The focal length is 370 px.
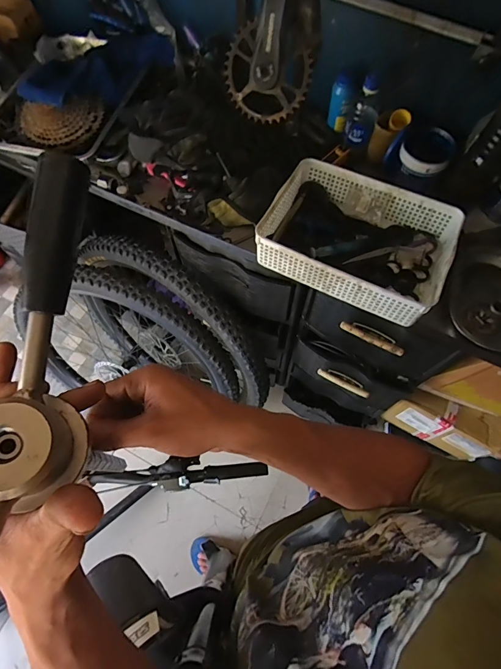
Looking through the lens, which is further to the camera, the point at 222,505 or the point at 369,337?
the point at 222,505

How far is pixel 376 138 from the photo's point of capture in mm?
796

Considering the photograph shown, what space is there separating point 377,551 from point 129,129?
867 millimetres

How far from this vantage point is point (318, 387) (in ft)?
4.211

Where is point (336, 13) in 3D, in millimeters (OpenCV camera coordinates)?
(158, -586, 682)

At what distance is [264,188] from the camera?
77.7 cm

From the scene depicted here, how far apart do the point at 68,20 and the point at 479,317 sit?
1234mm

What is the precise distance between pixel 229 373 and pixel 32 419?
33.36 inches

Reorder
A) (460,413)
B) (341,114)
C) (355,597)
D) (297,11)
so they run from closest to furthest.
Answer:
1. (355,597)
2. (297,11)
3. (341,114)
4. (460,413)

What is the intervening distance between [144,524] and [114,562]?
0.946 metres

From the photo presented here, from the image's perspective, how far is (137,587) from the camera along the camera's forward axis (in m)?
0.447

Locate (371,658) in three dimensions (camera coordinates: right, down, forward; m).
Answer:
(0.071, 0.191, 0.220)

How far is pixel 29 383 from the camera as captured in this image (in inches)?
8.12

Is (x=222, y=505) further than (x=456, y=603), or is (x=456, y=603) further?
(x=222, y=505)

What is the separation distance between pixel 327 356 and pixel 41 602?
767mm

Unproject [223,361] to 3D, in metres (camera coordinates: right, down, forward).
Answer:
(-0.072, 0.072, 1.013)

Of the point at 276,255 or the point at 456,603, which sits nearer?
the point at 456,603

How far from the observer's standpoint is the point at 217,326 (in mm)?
916

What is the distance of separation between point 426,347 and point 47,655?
72.9 centimetres

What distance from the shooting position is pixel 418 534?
0.289 m

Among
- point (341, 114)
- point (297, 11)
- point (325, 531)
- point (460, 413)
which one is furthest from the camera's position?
point (460, 413)

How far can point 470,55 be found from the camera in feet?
2.135

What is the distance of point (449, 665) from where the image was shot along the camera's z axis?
18.3 centimetres
